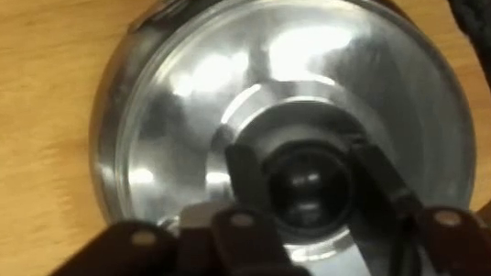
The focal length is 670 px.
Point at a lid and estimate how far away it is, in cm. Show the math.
Pixel: (289, 62)
Endpoints: (98, 103), (455, 80)
Span in the image = √((455 - 98)² + (103 - 80)²) = 358 px
Physical span ≈ 9.6 cm
Distance = focal length · physical span / span in the image = 670 · 9.6 / 358 = 18.0 cm
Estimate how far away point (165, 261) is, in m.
0.117
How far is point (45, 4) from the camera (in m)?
0.244
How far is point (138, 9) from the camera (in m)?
0.247
